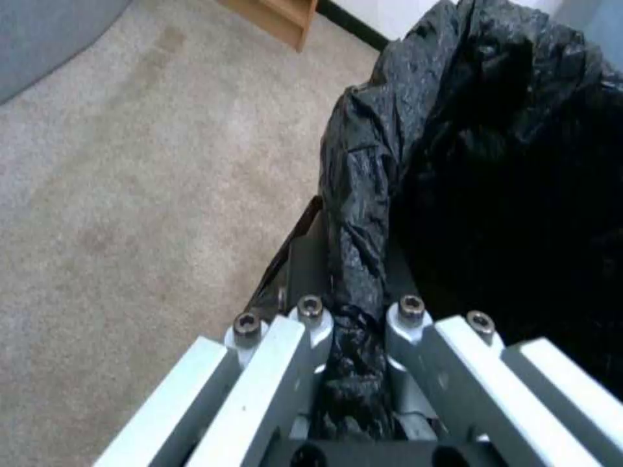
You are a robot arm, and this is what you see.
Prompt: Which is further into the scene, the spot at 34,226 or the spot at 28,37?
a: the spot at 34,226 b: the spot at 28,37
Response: b

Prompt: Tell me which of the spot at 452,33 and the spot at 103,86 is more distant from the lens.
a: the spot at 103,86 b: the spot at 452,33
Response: a

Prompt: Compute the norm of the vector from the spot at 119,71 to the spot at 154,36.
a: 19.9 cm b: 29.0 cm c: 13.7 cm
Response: c

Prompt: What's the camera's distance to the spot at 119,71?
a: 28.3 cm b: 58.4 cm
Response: b

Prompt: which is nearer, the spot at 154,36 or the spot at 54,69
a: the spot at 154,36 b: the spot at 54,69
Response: b

